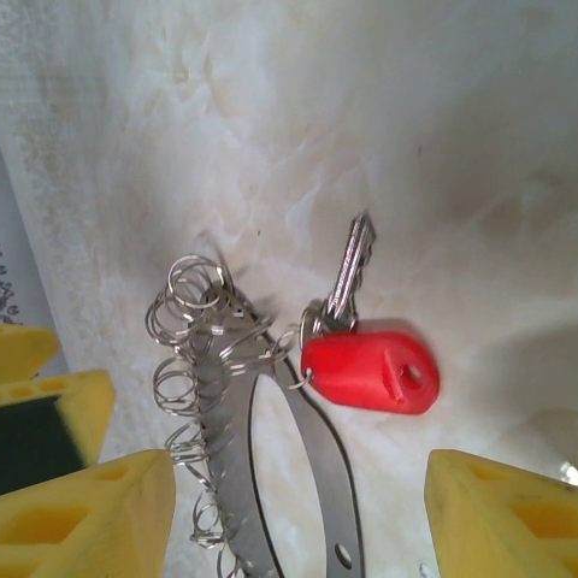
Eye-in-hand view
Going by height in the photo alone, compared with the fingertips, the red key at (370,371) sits higher.
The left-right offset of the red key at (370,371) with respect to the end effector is 0.018 meters to the right.
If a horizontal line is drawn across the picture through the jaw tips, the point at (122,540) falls below it.
